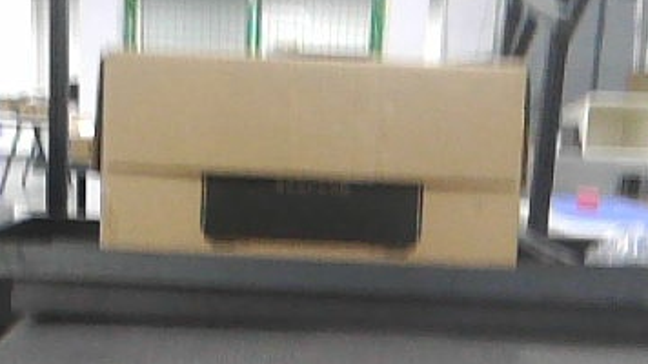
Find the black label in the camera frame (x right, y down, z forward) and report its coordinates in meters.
(0.048, -0.067, 0.992)
